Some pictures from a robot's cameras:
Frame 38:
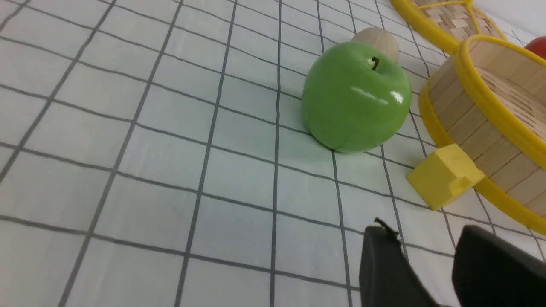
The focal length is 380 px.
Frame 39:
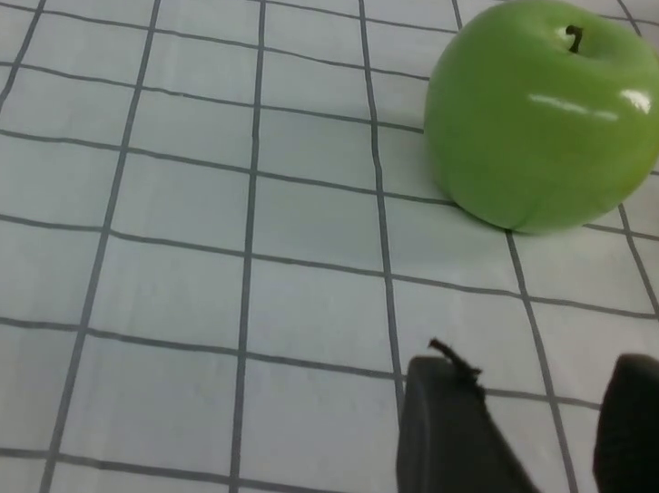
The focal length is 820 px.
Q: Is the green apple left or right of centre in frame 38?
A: right
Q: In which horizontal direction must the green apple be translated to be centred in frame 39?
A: left
